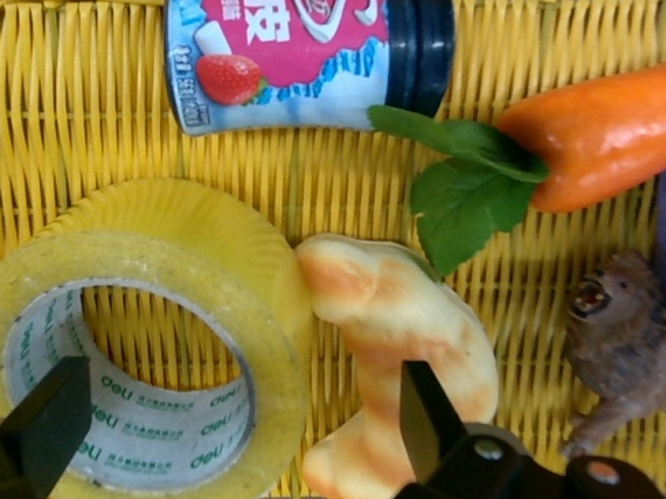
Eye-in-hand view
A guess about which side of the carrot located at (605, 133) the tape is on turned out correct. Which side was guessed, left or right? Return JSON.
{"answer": "left"}
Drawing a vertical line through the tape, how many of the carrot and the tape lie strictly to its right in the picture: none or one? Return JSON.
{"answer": "one"}
